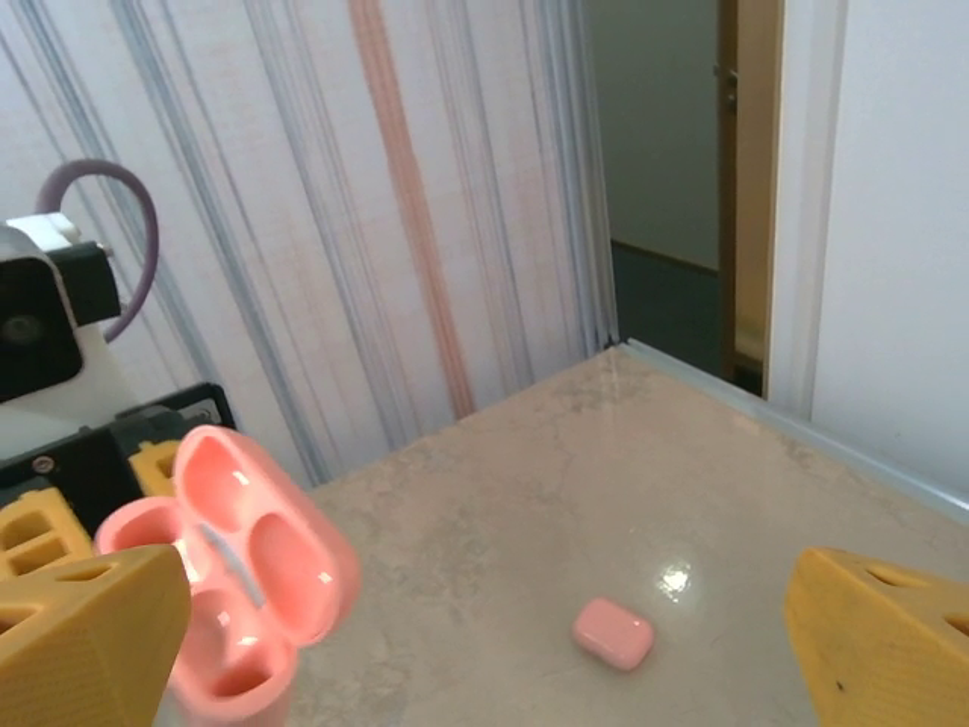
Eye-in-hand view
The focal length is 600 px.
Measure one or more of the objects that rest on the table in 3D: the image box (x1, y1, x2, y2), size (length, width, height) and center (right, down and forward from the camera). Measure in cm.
pink eraser: [572, 598, 654, 671]; [5.6, 4.2, 2.0]; [10.3, 21.8, 47.6] cm

